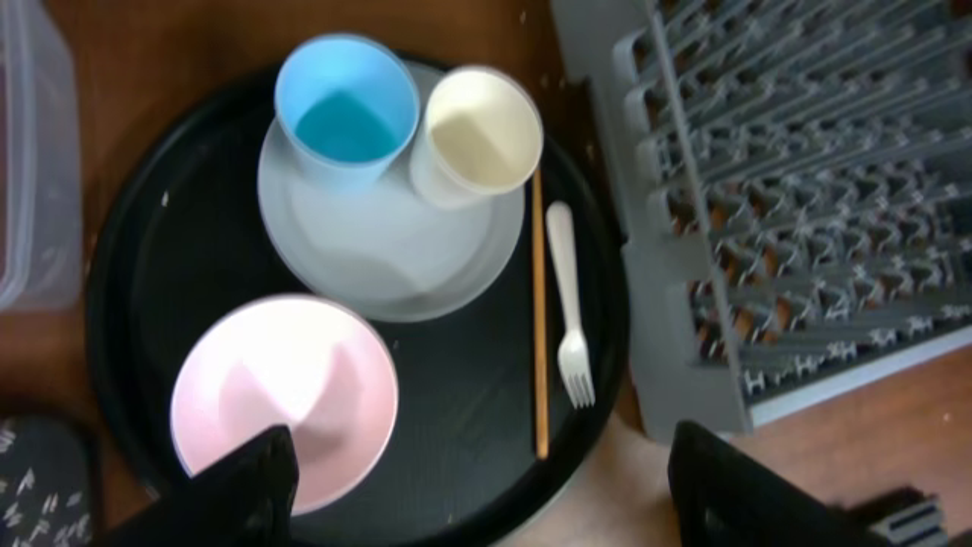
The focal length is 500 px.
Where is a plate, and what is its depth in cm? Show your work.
Location: (400, 257)
Edges: (258, 181), (499, 274)
Span in the image = sqrt((499 - 258)^2 + (274 - 181)^2) = 258 px
Physical span ≈ 17.4 cm
Depth = focal length * physical span / span in the image = 500 * 17.4 / 258 = 33.7 cm
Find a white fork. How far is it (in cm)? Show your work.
Location: (571, 354)
Edges: (554, 204), (580, 406)
Span in the image = sqrt((580 - 554)^2 + (406 - 204)^2) = 204 px
Physical span ≈ 16.2 cm
Depth = focal length * physical span / span in the image = 500 * 16.2 / 204 = 39.7 cm
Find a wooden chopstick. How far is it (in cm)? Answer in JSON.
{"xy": [541, 412], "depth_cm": 37.7}
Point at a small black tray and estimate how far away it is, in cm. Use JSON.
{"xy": [457, 485], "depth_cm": 35.1}
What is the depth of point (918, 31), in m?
0.558
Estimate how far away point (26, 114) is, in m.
0.212
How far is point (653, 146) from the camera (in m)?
0.369
